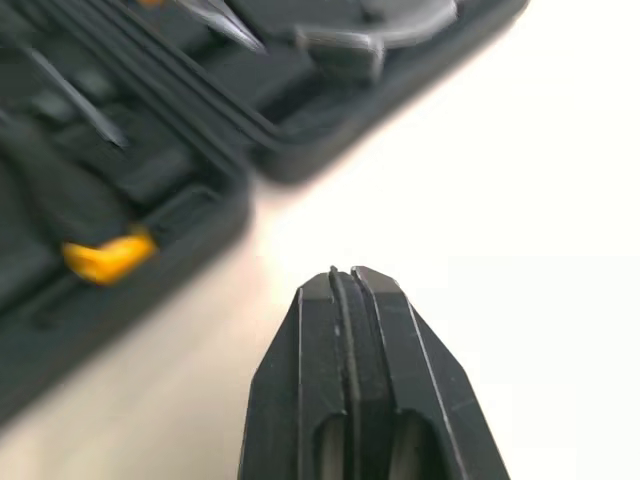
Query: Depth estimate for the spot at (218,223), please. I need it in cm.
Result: ~13.0 centimetres.
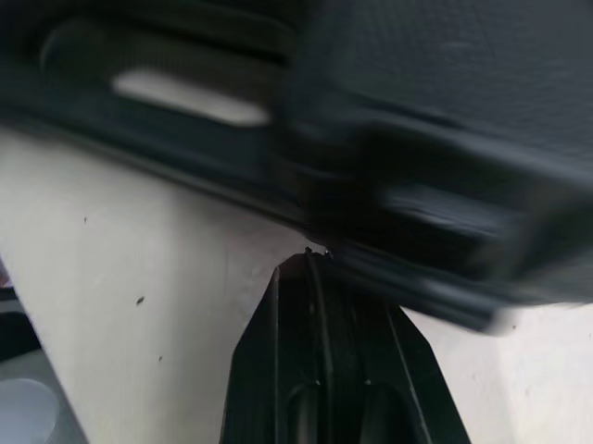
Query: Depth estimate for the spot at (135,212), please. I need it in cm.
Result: ~11.4 centimetres.
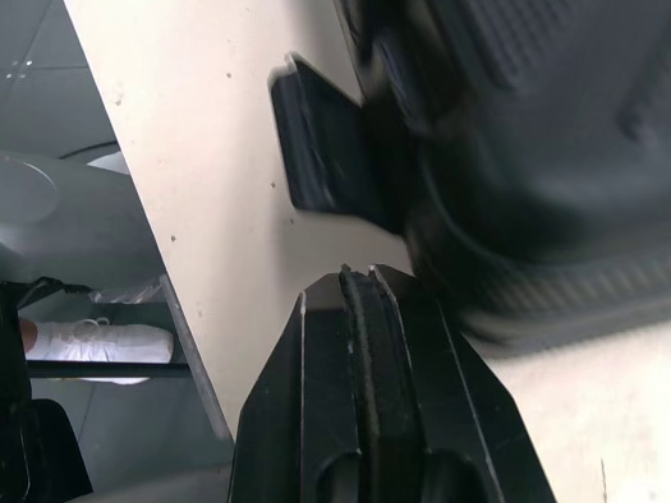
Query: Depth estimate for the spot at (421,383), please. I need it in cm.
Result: ~6.3 centimetres.
